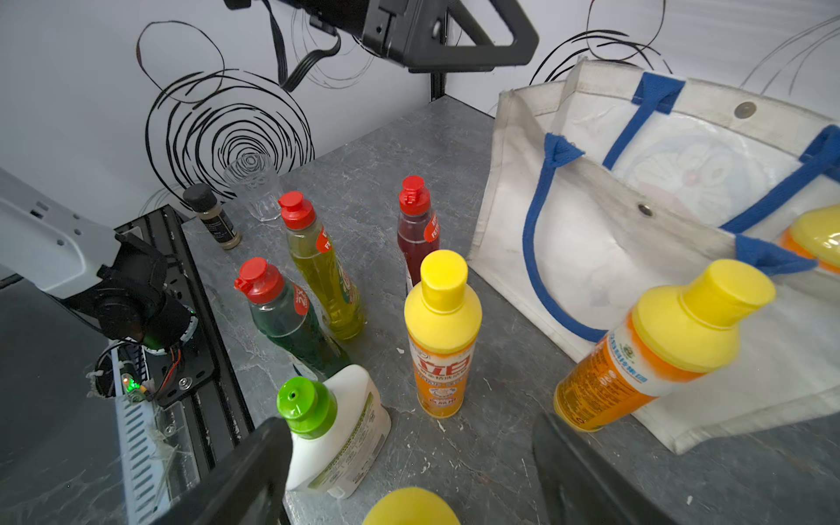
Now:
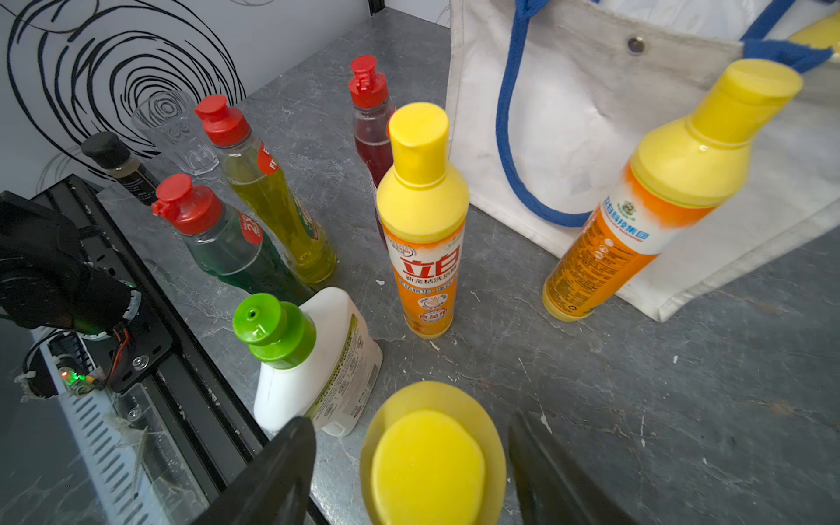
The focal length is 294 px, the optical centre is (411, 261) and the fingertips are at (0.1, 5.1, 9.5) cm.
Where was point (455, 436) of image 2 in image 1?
out of view
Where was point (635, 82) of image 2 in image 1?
[647, 235]
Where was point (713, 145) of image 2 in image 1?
[700, 323]
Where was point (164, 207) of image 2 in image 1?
[242, 283]
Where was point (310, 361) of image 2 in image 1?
[328, 434]
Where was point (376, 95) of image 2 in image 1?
[420, 207]
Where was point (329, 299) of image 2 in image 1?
[352, 378]
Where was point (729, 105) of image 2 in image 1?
[711, 296]
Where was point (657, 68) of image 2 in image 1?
[664, 231]
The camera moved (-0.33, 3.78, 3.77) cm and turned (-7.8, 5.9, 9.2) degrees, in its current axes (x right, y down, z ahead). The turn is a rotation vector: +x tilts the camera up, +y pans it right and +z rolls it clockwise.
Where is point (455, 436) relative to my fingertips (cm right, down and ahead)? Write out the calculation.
In image 1: out of view, so can't triangulate
Depth ≈ 8.2 cm
Right of the camera ≈ 1.2 cm
Down from the camera ≈ 4.5 cm
From the fingertips = (right, down, depth) - fingertips = (1.2, 4.5, 8.2) - (0.1, 5.1, 9.5) = (1.1, -0.6, -1.3) cm
Between the fingers? maybe
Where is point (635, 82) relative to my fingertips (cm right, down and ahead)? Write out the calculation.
In image 1: (647, 235)
Lens distortion: small, but non-square pixels can throw off triangulation
Depth ≈ 20.7 cm
Right of the camera ≈ 15.9 cm
Down from the camera ≈ -11.8 cm
From the fingertips = (right, down, depth) - fingertips = (15.9, -11.8, 20.7) - (0.1, 5.1, 9.5) = (15.8, -16.9, 11.2) cm
Between the fingers? no
